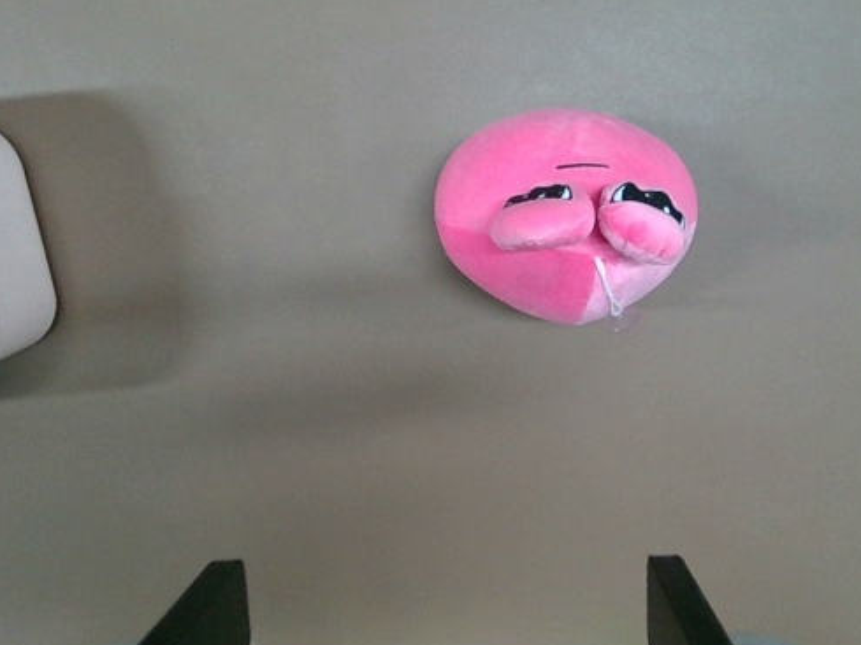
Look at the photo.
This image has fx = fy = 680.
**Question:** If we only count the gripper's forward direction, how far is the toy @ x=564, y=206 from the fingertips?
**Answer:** 9.4 in.

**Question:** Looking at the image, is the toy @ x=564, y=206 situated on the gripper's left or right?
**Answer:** Right.

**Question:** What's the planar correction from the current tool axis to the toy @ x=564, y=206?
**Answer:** Right by 2.1 in, up by 3.9 in.

